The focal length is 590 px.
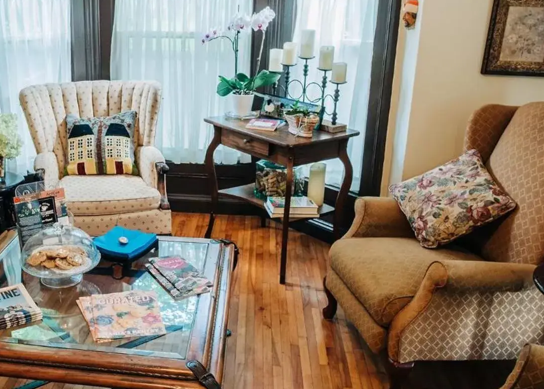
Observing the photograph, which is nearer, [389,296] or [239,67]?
[389,296]

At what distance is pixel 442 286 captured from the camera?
7.19ft

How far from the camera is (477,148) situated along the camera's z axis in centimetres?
291

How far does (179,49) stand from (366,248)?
2001 millimetres

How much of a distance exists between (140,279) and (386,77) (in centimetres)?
196

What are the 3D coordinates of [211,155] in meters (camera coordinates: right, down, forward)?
(-0.37, -0.24, 3.58)

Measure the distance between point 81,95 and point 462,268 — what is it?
2429 millimetres

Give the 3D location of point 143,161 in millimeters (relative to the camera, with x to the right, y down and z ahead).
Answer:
(-760, -195, 3417)

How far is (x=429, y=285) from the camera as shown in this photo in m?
2.19

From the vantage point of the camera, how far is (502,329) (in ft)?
7.89

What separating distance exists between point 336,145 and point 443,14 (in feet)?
2.75

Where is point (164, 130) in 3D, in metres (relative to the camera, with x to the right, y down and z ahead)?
(-0.76, -0.45, 4.07)

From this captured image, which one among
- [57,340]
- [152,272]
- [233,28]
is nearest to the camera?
[57,340]

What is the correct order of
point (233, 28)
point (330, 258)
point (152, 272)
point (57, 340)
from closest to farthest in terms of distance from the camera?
1. point (57, 340)
2. point (152, 272)
3. point (330, 258)
4. point (233, 28)

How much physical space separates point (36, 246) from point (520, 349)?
1.92 meters

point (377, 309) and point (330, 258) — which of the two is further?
point (330, 258)

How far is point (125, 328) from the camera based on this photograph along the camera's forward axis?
1.87 m

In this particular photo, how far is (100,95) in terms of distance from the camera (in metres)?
3.59

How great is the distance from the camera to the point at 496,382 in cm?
261

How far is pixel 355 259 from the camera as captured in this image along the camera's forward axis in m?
2.59

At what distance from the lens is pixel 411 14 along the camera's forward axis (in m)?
3.19

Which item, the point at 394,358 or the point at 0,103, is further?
the point at 0,103

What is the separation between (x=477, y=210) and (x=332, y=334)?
862 millimetres
